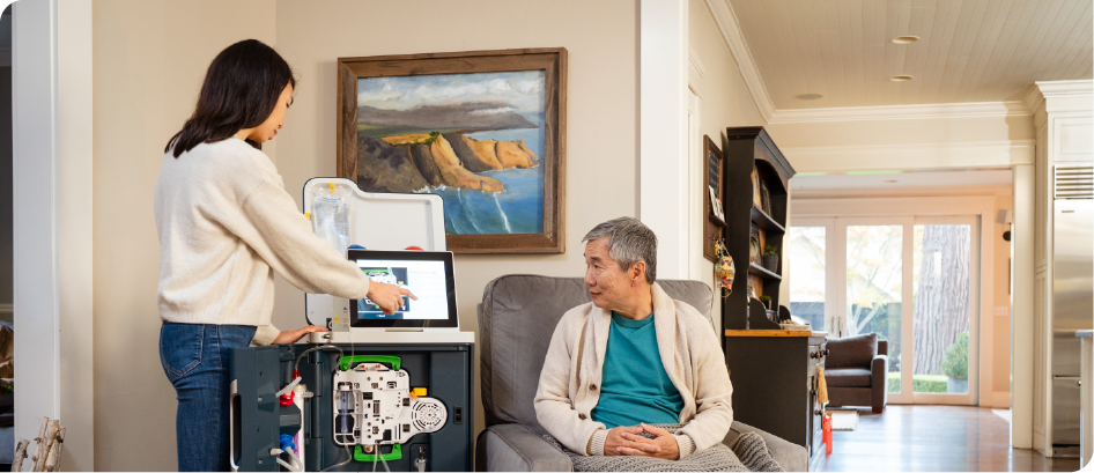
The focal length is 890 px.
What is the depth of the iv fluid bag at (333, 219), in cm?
265.8
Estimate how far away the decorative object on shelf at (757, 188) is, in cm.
513.7
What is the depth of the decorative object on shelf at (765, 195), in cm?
569.5
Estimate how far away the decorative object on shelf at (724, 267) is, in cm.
450.8
